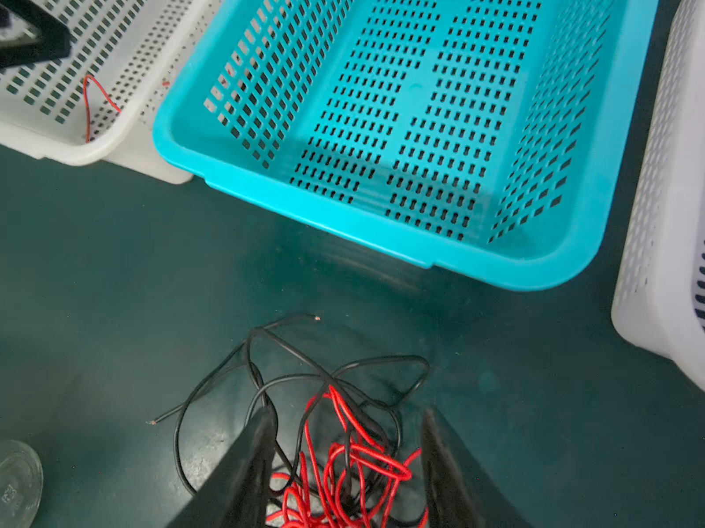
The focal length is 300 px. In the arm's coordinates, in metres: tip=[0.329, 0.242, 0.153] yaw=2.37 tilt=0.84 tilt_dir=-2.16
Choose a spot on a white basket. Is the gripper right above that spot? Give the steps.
White basket: pixel (682, 301)
Going straight down, the gripper lands at: (379, 393)
Offset right in the image ≈ 0.127 m
Offset up in the image ≈ 0.037 m
Image right, in the arm's axes = (cos(yaw), sin(yaw)) = (cos(2.37), sin(2.37)) = (-0.717, 0.697)
Image up, in the arm's axes = (-sin(yaw), cos(yaw)) = (-0.697, -0.717)
Move = offset right × image right + offset up × image up = 0.127 × (-0.717, 0.697) + 0.037 × (-0.697, -0.717) = (-0.117, 0.062) m
Goal = tip + move = (0.329, 0.242) + (-0.117, 0.062) = (0.212, 0.304) m
Distance to move = √((-0.117)² + 0.062²) = 0.132 m
Lined up (within 0.02 m)? 0.132 ≥ 0.02, so no
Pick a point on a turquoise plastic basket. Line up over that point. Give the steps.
Turquoise plastic basket: pixel (421, 125)
Going straight down, the gripper lands at: (379, 393)
Offset right in the image ≈ 0.050 m
Offset up in the image ≈ 0.218 m
Image right, in the arm's axes = (cos(yaw), sin(yaw)) = (cos(2.37), sin(2.37)) = (-0.717, 0.697)
Image up, in the arm's axes = (-sin(yaw), cos(yaw)) = (-0.697, -0.717)
Move = offset right × image right + offset up × image up = 0.050 × (-0.717, 0.697) + 0.218 × (-0.697, -0.717) = (-0.188, -0.121) m
Goal = tip + move = (0.329, 0.242) + (-0.188, -0.121) = (0.141, 0.121) m
Distance to move = √((-0.188)² + (-0.121)²) = 0.224 m
Lined up before the move (within 0.02 m)? 0.224 ≥ 0.02, so no
